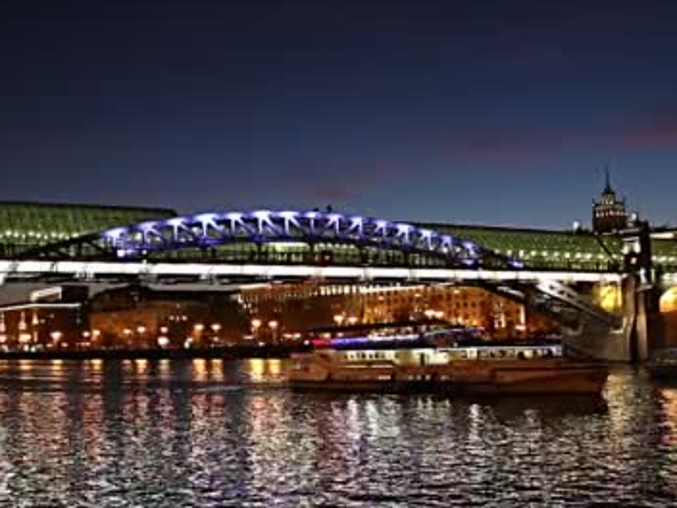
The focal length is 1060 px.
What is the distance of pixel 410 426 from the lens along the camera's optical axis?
40.7m

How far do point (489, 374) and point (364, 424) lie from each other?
17602 millimetres

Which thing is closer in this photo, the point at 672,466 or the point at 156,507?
the point at 156,507

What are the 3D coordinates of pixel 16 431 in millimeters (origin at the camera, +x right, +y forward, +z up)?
(-12136, 38986, -6712)

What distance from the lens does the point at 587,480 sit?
26120 millimetres

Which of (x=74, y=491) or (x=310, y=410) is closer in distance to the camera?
(x=74, y=491)

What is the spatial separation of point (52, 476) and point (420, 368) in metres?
37.4

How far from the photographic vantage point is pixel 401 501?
75.5 feet

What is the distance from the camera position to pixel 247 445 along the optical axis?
34.1 m

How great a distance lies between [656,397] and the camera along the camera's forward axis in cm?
5453

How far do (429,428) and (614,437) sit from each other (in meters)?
7.11

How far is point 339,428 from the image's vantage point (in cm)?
4028

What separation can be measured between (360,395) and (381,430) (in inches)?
852

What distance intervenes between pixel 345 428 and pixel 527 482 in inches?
599

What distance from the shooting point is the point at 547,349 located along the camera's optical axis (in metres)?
67.7

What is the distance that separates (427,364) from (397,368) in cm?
202

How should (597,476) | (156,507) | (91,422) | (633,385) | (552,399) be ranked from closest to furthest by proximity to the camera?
(156,507)
(597,476)
(91,422)
(552,399)
(633,385)

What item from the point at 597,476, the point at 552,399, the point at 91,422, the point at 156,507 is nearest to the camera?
the point at 156,507

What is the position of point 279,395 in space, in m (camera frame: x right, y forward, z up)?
(-3.38, 60.64, -8.13)

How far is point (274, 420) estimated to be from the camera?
43476 mm

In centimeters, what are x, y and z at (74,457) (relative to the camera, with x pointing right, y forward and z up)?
(-790, 3106, -608)

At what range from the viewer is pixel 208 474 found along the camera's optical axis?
2727 centimetres

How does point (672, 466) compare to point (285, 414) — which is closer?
point (672, 466)
